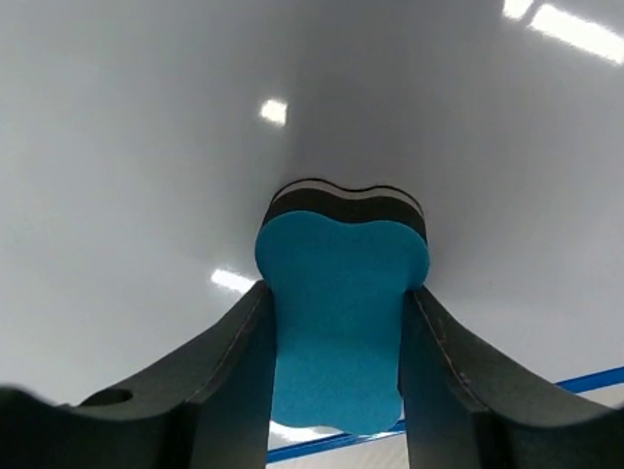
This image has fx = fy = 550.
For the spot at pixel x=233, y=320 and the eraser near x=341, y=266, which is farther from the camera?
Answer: The eraser near x=341, y=266, I'd say.
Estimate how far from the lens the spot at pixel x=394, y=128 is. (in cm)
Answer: 12.7 cm or so.
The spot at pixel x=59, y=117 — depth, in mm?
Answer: Approximately 140 mm.
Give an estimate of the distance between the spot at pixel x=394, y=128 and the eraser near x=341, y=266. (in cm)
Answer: The distance is about 3.5 cm.
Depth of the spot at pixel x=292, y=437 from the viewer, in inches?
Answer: Roughly 7.6 in from the viewpoint.
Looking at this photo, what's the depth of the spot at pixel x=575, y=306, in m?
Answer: Maybe 0.144 m.
